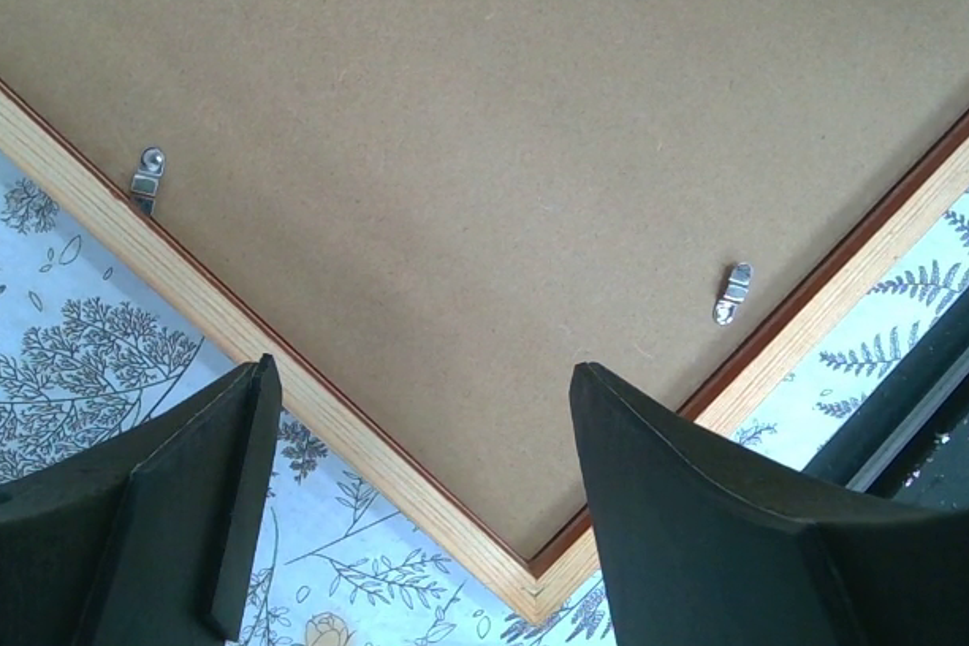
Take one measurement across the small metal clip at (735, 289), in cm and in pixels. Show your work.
Physical size ≈ 2.3 cm
Edge pixels: (720, 324), (747, 265)
Apparent size = √((747 - 720)² + (324 - 265)²) = 65 px
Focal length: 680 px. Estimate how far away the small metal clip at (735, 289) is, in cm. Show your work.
Depth = focal length × physical size / apparent size = 680 × 2.3 / 65 = 24.1 cm
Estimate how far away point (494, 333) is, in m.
0.239
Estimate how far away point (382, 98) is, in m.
0.225
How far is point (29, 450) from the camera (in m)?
0.233
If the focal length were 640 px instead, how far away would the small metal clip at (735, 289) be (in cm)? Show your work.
Depth = focal length × physical size / apparent size = 640 × 2.3 / 65 = 22.6 cm
